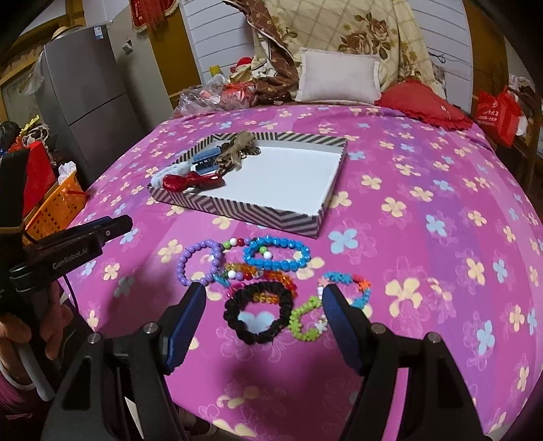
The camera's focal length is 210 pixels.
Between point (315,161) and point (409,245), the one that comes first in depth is point (409,245).
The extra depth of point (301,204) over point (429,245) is 9 centimeters.
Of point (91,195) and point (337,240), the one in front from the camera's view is point (337,240).
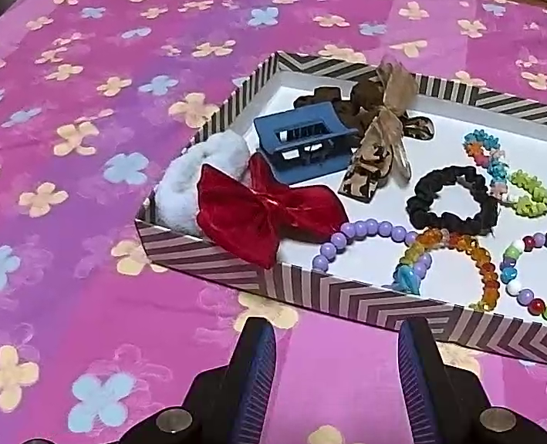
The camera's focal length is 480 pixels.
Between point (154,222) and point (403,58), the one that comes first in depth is point (154,222).
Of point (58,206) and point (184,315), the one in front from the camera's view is point (184,315).
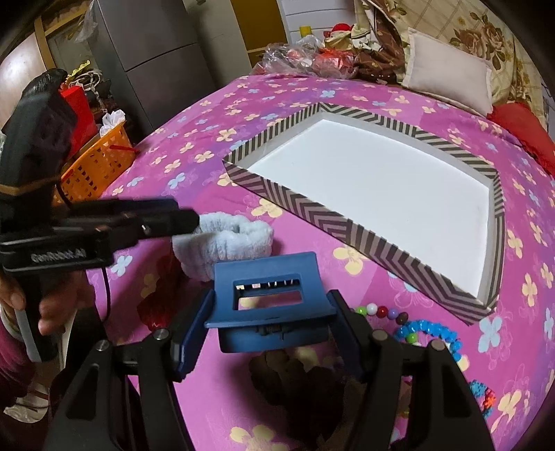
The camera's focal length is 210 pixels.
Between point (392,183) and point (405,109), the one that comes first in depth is point (392,183).
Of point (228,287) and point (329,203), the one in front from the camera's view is point (228,287).
